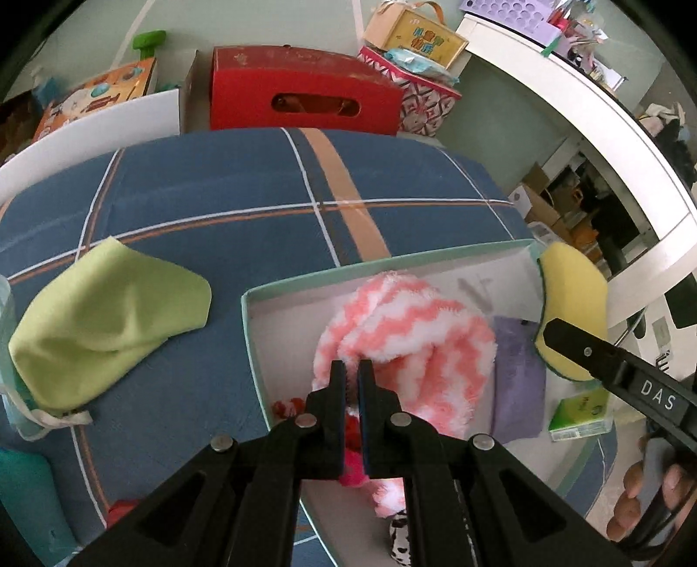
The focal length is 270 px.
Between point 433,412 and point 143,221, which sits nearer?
point 433,412

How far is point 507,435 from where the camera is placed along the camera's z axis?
0.499 ft

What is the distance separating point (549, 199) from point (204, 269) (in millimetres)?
1663

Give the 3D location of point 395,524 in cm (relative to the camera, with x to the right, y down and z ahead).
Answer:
(2.6, 11.7, 10.2)

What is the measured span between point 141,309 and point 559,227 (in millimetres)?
852

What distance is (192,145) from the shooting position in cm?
20.6

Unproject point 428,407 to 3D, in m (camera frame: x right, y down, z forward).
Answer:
(0.035, 0.046, 0.104)

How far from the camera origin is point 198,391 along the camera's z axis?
12.2 cm

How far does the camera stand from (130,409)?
0.102m

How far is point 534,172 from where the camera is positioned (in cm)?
112.9

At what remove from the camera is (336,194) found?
0.222m

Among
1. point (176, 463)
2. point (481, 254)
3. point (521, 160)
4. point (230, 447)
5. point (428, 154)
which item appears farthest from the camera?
point (521, 160)

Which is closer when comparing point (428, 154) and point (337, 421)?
point (337, 421)

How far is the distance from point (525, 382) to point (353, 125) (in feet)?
1.440

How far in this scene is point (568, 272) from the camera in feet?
0.461

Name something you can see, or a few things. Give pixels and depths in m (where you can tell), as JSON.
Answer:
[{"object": "sponge", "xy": [571, 305], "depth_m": 0.130}, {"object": "lime-green cloth", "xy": [104, 314]}, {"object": "fluffy pink-and-white zigzag cloth", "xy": [404, 331], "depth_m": 0.113}, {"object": "red box", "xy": [304, 96], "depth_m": 0.317}]

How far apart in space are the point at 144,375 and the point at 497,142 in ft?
4.408

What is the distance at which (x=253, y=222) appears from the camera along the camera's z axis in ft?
0.598
